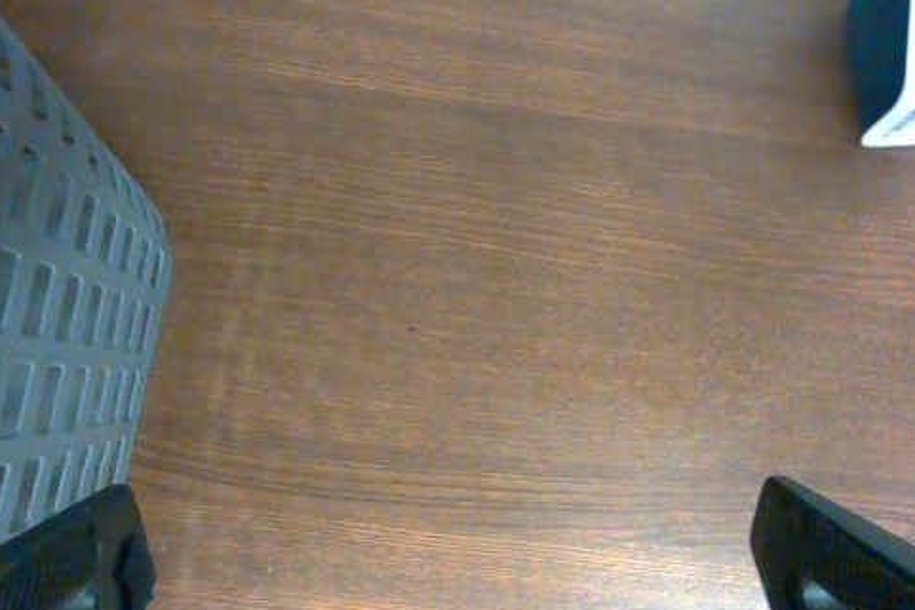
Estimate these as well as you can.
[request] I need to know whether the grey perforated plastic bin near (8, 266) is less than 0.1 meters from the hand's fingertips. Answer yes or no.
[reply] No.
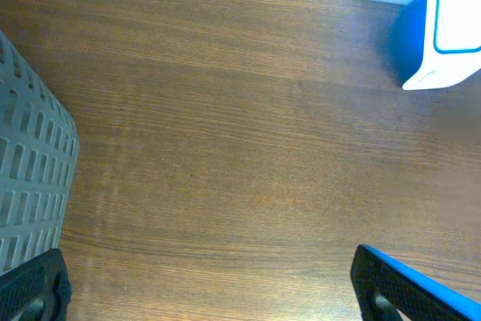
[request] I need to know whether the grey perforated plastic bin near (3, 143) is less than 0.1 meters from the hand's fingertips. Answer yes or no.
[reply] No.
